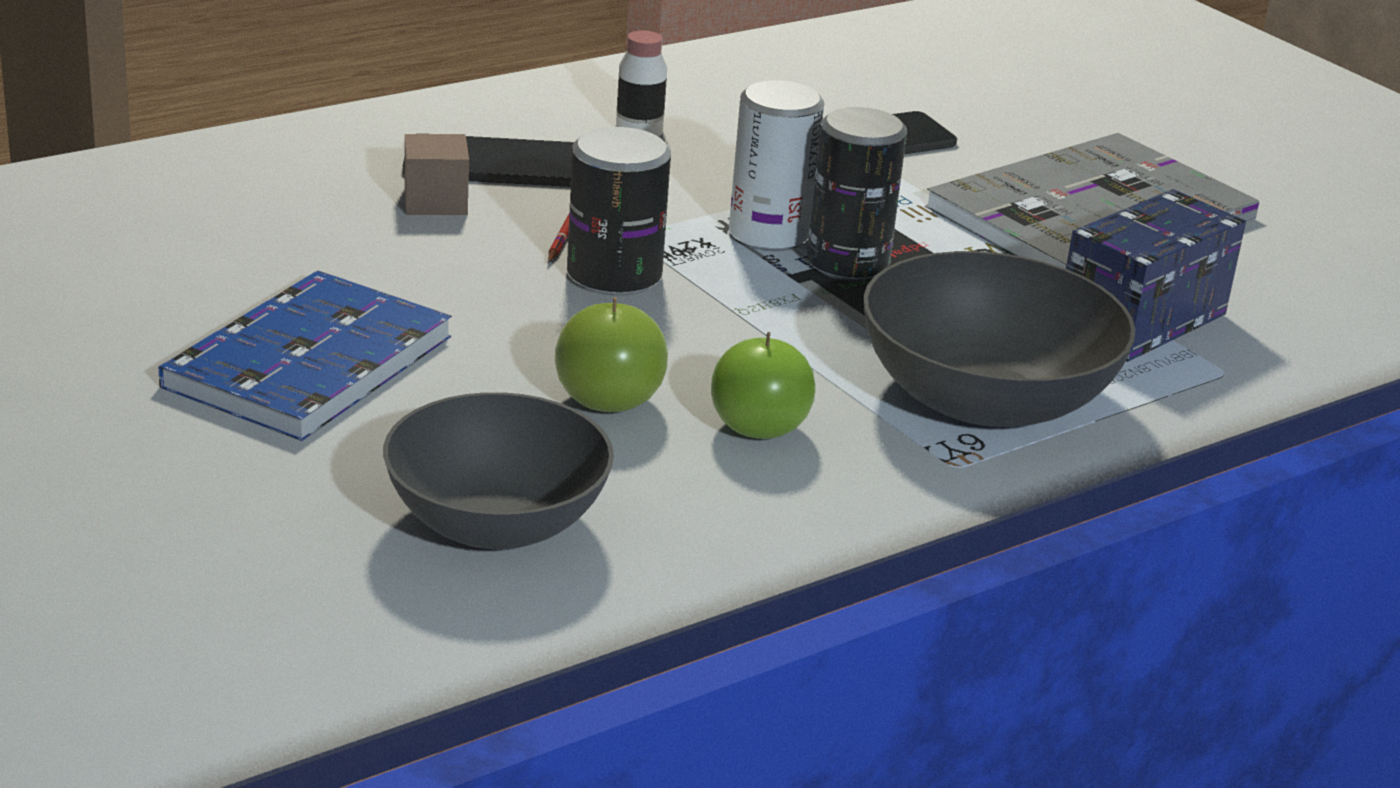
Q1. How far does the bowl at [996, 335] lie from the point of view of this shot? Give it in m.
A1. 1.62

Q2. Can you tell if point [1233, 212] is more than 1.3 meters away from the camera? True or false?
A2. true

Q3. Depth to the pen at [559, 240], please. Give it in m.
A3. 1.72

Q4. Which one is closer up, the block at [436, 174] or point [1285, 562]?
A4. point [1285, 562]

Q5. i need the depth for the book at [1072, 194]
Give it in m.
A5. 1.84

